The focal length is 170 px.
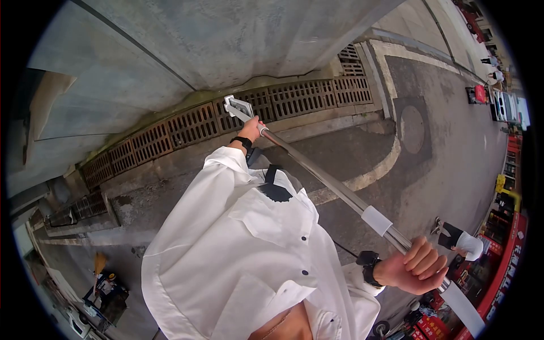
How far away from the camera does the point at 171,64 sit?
0.680 meters

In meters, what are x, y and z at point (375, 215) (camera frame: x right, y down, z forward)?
(0.182, 0.079, 0.252)

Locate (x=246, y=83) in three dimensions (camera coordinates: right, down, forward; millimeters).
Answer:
(-204, -764, 1396)

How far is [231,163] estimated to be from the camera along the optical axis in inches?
15.69

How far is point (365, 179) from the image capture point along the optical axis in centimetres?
177.0

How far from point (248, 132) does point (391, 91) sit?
2122mm

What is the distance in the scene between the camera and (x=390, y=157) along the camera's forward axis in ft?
5.857

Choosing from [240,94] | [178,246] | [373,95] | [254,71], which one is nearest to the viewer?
[178,246]

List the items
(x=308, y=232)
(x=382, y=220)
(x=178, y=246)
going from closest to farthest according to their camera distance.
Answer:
1. (x=178, y=246)
2. (x=382, y=220)
3. (x=308, y=232)

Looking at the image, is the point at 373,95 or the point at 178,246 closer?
the point at 178,246

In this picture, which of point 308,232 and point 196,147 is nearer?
point 308,232

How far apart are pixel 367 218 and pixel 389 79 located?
232.0 cm

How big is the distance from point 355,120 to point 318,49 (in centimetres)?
102.8

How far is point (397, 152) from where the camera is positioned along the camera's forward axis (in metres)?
1.804

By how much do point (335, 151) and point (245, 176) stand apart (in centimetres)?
148.0

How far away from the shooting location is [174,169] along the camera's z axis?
1.416 m

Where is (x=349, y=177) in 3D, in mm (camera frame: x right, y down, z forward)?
(871, 82, 1758)

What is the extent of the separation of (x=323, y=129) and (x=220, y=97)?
3.313ft

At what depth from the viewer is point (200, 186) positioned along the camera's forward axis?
0.306m

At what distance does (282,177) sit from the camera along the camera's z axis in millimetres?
644

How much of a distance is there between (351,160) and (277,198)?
5.032 ft

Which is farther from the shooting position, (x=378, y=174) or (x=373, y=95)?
(x=378, y=174)

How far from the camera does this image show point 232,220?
277 mm
